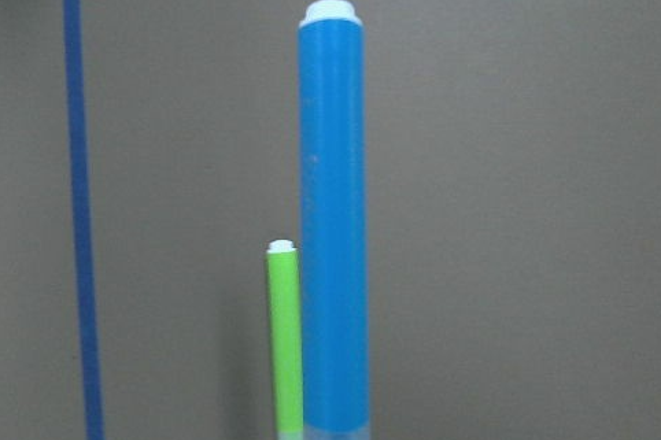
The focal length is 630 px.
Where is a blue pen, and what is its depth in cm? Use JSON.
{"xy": [331, 33], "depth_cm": 14.0}
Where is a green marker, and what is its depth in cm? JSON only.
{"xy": [283, 263], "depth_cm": 34.5}
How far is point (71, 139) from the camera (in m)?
0.367
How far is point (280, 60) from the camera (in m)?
0.359
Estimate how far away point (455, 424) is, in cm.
33.5
